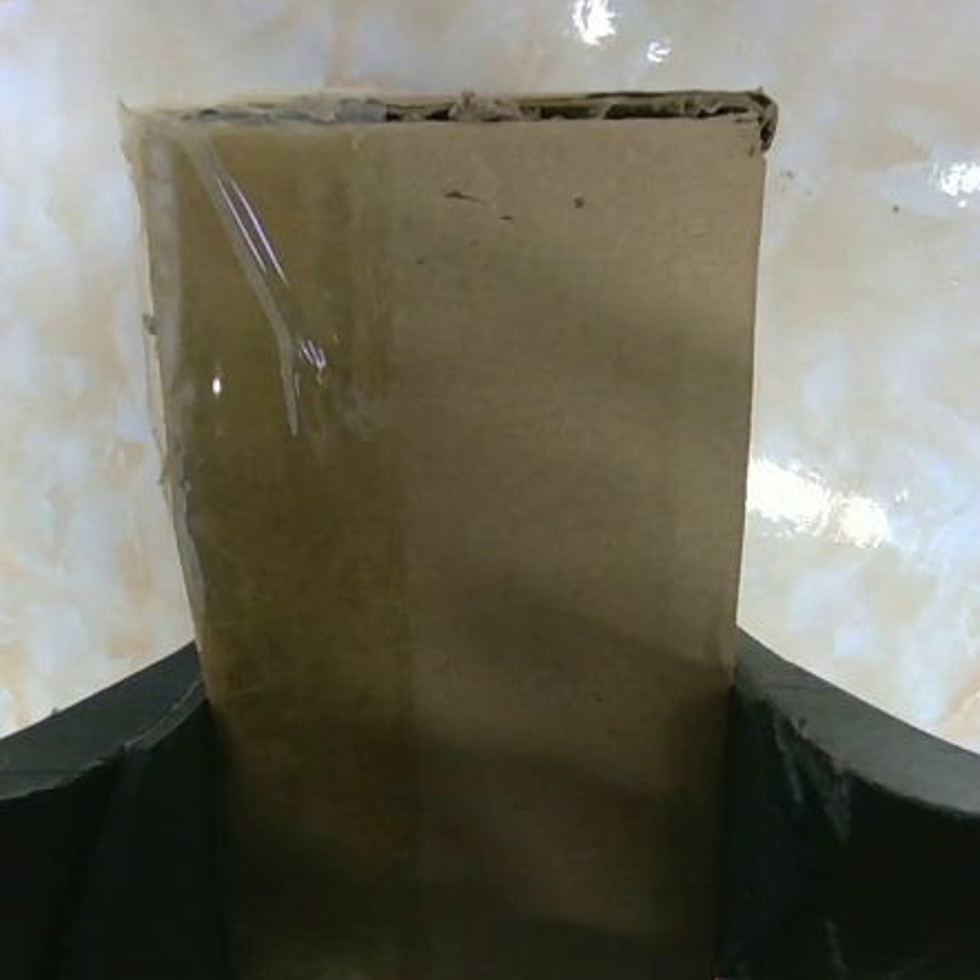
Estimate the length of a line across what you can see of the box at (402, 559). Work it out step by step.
Physical size ≈ 5.9 cm
Edges: (182, 559), (739, 559)
Size in the image = 739 - 182 = 557 px
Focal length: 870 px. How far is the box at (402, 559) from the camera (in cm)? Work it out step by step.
Depth = focal length * physical size / size in the image = 870 * 5.9 / 557 = 9.2 cm
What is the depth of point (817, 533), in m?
0.20
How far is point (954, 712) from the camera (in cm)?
20.8
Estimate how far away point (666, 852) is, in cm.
10.0
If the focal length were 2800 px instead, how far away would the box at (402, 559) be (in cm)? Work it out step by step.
Depth = focal length * physical size / size in the image = 2800 * 5.9 / 557 = 29.7 cm
